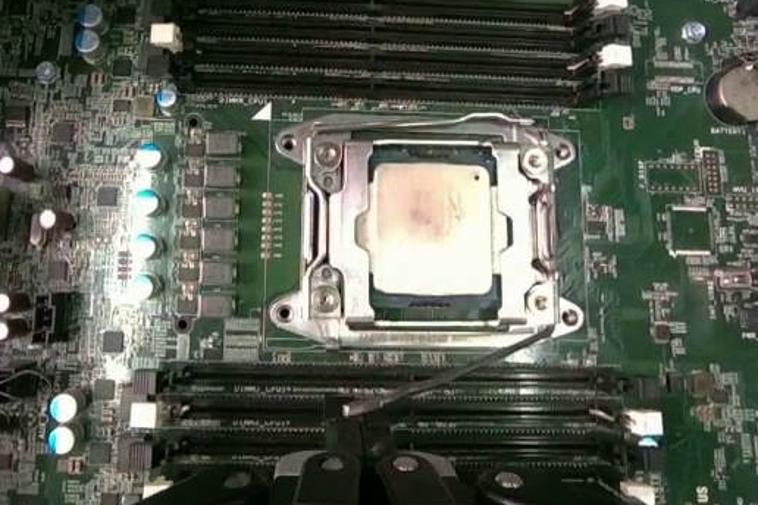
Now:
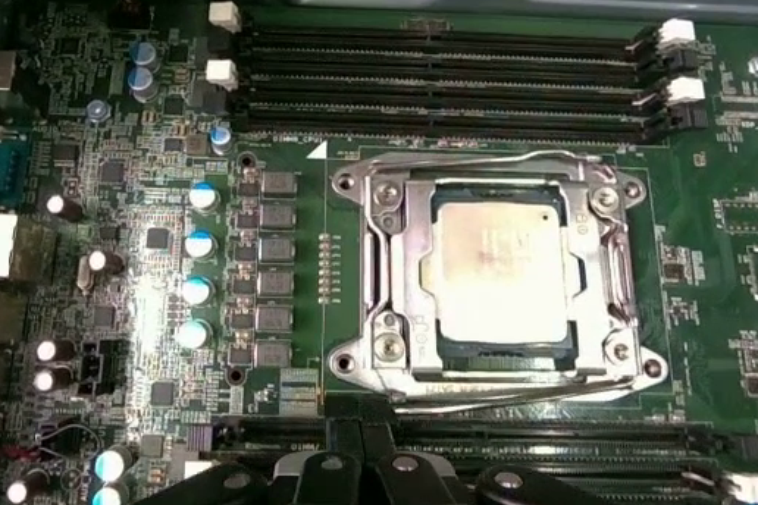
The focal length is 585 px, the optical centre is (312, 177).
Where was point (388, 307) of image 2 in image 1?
[325, 261]
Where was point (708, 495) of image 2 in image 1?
[610, 429]
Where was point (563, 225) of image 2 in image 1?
[493, 185]
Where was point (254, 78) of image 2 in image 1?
[201, 40]
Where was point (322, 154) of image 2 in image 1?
[266, 116]
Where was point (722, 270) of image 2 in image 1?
[641, 227]
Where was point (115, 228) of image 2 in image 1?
[66, 186]
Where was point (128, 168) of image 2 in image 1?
[78, 128]
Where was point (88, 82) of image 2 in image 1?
[38, 43]
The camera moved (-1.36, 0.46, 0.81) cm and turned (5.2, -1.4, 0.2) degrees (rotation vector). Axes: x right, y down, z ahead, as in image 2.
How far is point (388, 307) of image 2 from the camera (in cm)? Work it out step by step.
Match in image 1: (325, 261)
Lens distortion: small
Without the rotation = (325, 261) rotated by (-5.2, 1.4, -0.2) degrees = (340, 316)
Shift in x = 340 - 388 = -48 px
Pixels from centre = 340 - 312 = 28 px
Depth = (focal length · move right - pixels from centre · move ahead) / shift = (585 · (-1.36) - 28 · 0.81) / (-48) = (-795.6 - 22.68) / (-48) = -818.28 / (-48) = 17.0 cm
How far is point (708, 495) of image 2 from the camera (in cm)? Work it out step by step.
Match in image 1: (610, 429)
Lens distortion: small
Without the rotation = (610, 429) rotated by (-5.2, 1.4, -0.2) degrees = (643, 497)
Shift in x = 643 - 708 = -65 px
Pixels from centre = 643 - 312 = 331 px
Depth = (focal length · move right - pixels from centre · move ahead) / shift = (585 · (-1.36) - 331 · 0.81) / (-65) = (-795.6 - 268.11) / (-65) = -1063.71 / (-65) = 16.4 cm
